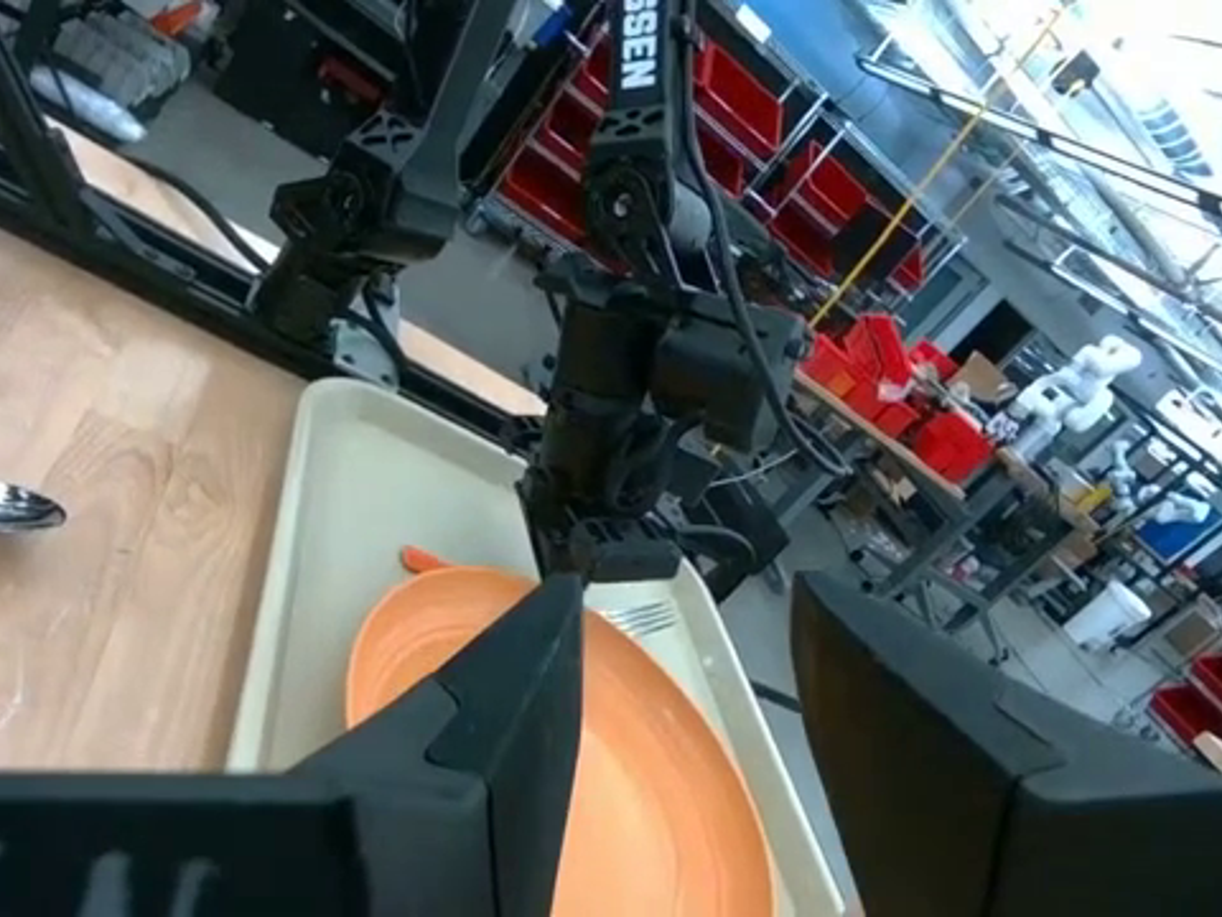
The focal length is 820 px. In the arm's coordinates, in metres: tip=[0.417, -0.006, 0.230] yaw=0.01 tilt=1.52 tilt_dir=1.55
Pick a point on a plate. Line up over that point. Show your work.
Plate: at (665, 854)
Where the gripper would land: below the picture
Gap right in the picture: about 0.180 m
Gap up in the picture: about 0.201 m
Picture right, in the arm's axes = (cos(yaw), sin(yaw)) = (cos(0.01), sin(0.01)) = (1.000, 0.010)
Picture up, in the arm's axes = (-sin(yaw), cos(yaw)) = (-0.010, 1.000)
Move = gap right * picture right + gap up * picture up = 0.180 * (1.000, 0.010) + 0.201 * (-0.010, 1.000) = (0.178, 0.203) m
Target = tip + move = (0.417, -0.006) + (0.178, 0.203) = (0.595, 0.197) m
Length of the move = sqrt(0.178^2 + 0.203^2) = 0.270 m
Lined up before the move (within 0.02 m)? 0.270 >= 0.02, so no
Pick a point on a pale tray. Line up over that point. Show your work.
Pale tray: at (400, 482)
Where the gripper would land: below the picture
Gap right in the picture: about -0.021 m
Gap up in the picture: about 0.373 m
Picture right, in the arm's axes = (cos(yaw), sin(yaw)) = (cos(0.01), sin(0.01)) = (1.000, 0.010)
Picture up, in the arm's axes = (-sin(yaw), cos(yaw)) = (-0.010, 1.000)
Move = gap right * picture right + gap up * picture up = -0.021 * (1.000, 0.010) + 0.373 * (-0.010, 1.000) = (-0.025, 0.373) m
Target = tip + move = (0.417, -0.006) + (-0.025, 0.373) = (0.392, 0.367) m
Length of the move = sqrt((-0.025)^2 + 0.373^2) = 0.374 m
Lined up before the move (within 0.02 m)? 0.374 >= 0.02, so no
